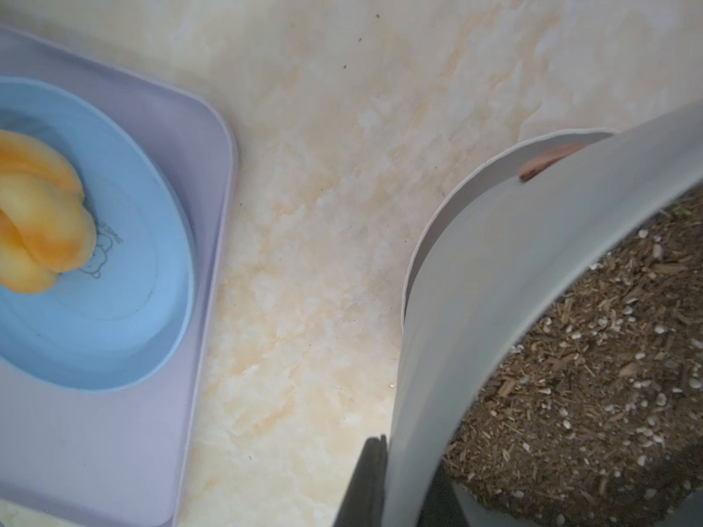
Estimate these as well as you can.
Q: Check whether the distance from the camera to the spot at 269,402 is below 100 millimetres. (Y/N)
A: N
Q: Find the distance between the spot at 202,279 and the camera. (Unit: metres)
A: About 0.234 metres
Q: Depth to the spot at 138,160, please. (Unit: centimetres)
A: About 21.6 centimetres
